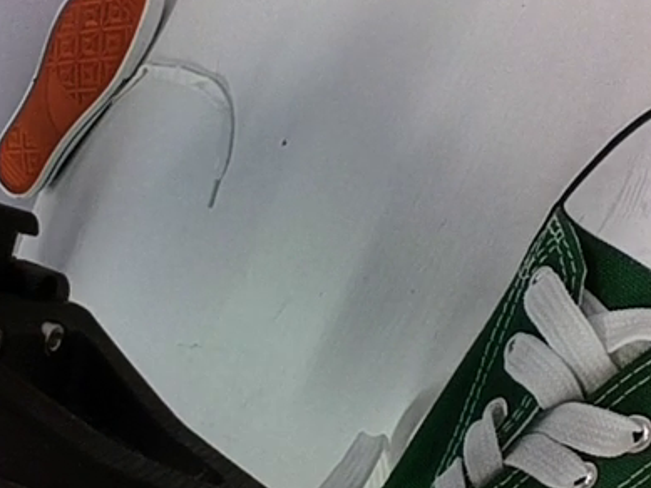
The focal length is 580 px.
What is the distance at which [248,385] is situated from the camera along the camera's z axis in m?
0.270

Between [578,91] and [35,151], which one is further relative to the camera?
[35,151]

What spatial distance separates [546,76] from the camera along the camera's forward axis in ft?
0.663

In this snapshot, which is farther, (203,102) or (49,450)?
(203,102)

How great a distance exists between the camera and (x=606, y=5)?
0.623 feet

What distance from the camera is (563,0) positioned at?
20.3 centimetres

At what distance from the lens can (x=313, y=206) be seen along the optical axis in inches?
10.60

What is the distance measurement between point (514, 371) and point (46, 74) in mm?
466

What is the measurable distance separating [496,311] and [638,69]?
0.104 metres

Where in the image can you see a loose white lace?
(230, 114)

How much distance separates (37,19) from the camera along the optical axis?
490 millimetres

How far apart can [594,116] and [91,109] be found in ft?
1.317

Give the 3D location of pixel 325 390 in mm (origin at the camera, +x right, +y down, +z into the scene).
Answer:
(0, 61, 237)

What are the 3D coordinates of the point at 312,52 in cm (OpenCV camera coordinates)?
(-0.7, -10.3, 30.0)

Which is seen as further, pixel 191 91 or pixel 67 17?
pixel 67 17

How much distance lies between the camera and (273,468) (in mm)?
246

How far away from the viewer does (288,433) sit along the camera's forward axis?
24.5 centimetres

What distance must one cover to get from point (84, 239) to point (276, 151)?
0.226 meters
